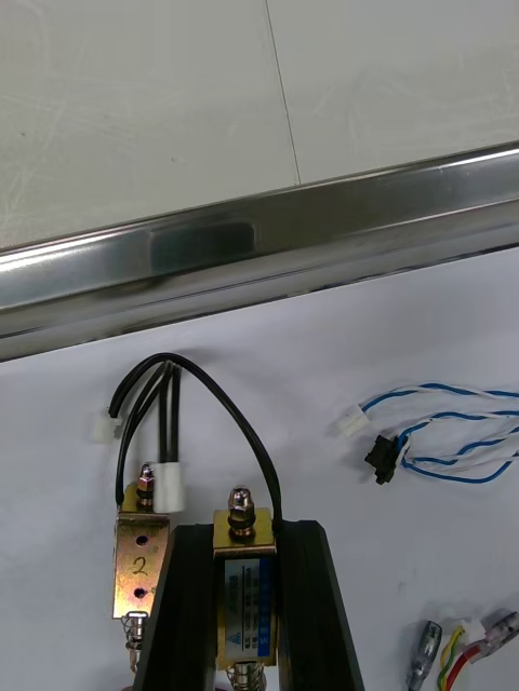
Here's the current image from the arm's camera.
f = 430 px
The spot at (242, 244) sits 0.09 meters from the camera.
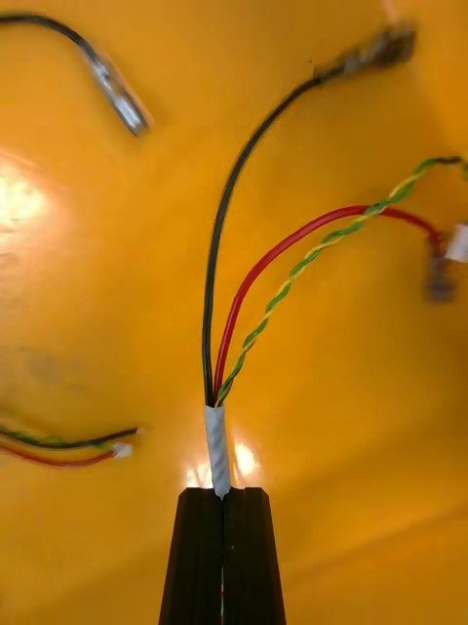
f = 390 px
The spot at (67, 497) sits 0.14 meters from the camera.
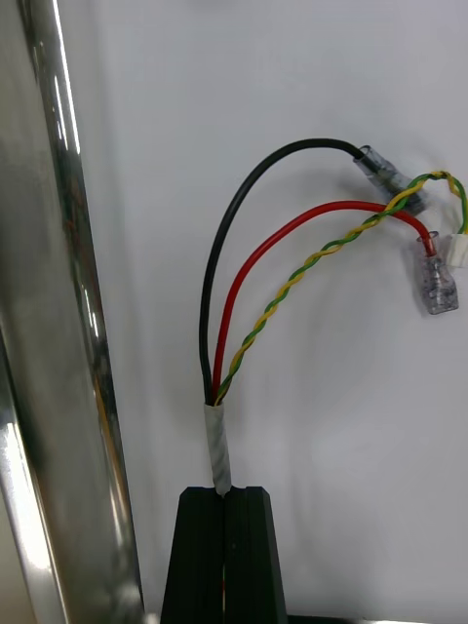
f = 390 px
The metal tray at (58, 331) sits 0.10 meters from the camera.
